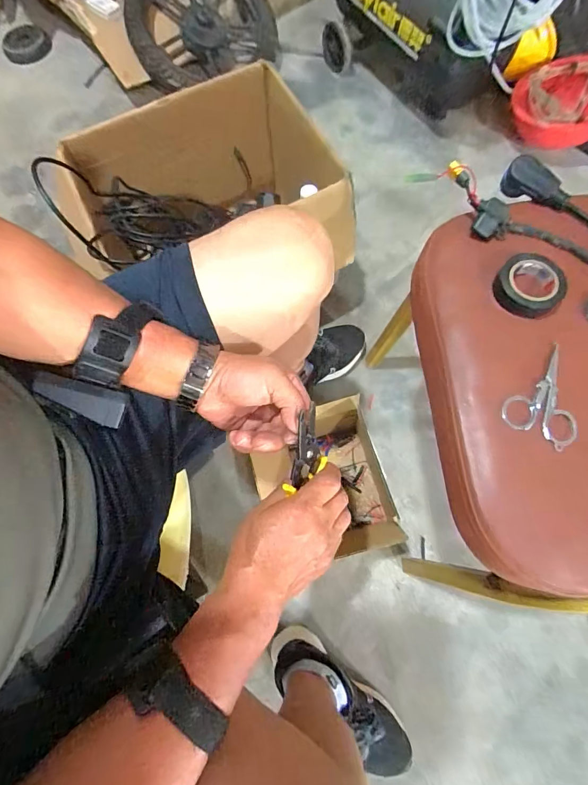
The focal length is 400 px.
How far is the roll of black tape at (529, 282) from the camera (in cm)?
37.3
